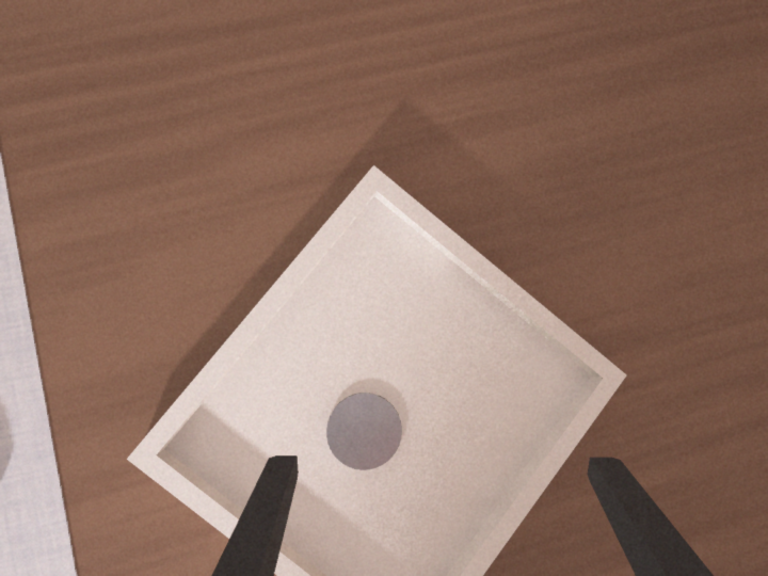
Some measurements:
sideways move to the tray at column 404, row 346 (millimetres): left by 7
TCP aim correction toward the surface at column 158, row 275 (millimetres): left by 86, then up by 22
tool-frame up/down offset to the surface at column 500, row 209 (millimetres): up by 39
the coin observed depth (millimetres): 164
